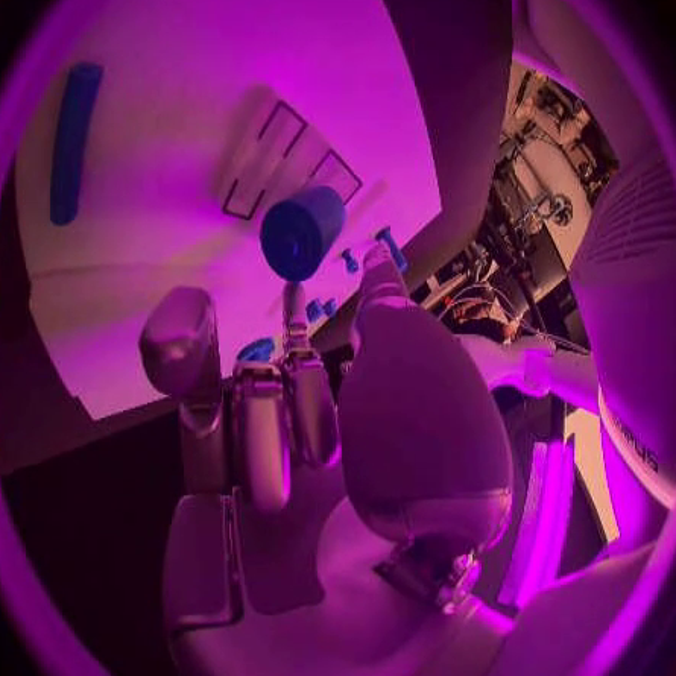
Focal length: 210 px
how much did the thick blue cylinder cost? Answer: i can't tell its price from the photo.
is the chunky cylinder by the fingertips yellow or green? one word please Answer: neither, blue
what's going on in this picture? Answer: a robot hand, lit in purple, is reaching over a pale surface that has several blue objects and some dark outlined shapes on it.
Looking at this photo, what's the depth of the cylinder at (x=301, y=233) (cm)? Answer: About 9.1 cm
